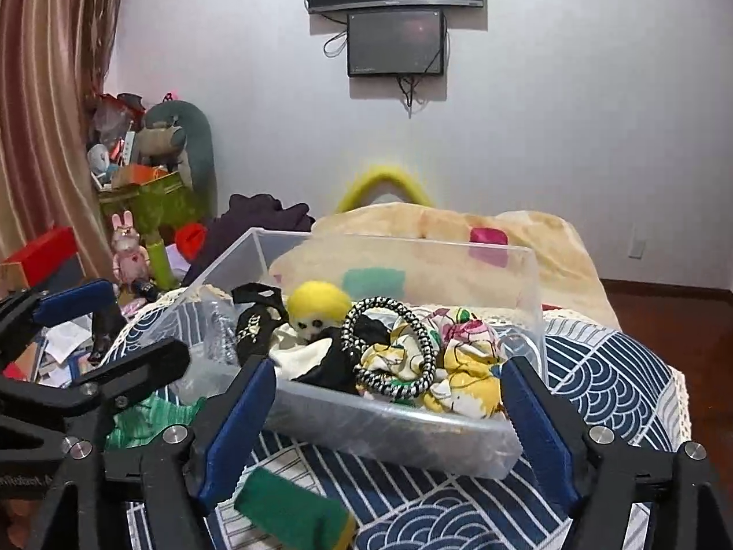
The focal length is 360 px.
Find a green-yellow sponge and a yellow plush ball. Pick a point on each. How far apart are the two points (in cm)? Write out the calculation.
Green-yellow sponge: at (310, 524), depth ~ 15.0 cm
Yellow plush ball: at (316, 304), depth ~ 24.9 cm
Offset in the image plane ~ 10.8 cm
Depth offset = 24.9 - 15.0 = 9.9 cm
Total distance = sqrt(offset in the image plane**2 + depth offset**2) = sqrt(10.8**2 + 9.9**2) = 14.7 cm
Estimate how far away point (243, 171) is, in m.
1.68
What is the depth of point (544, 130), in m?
1.35
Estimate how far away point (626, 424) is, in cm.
18.9
